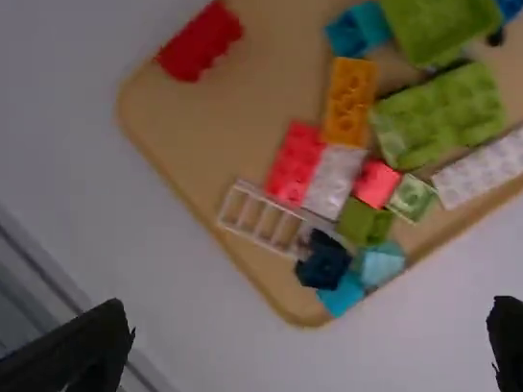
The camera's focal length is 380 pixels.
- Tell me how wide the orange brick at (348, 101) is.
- Roughly 0.033 m.
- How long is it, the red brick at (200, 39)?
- Roughly 0.067 m.
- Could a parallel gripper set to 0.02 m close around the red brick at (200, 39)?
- No.
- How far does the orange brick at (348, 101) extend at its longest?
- Roughly 0.064 m.
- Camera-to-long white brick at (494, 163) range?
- Roughly 0.297 m.
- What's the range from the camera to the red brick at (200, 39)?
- Roughly 0.271 m.
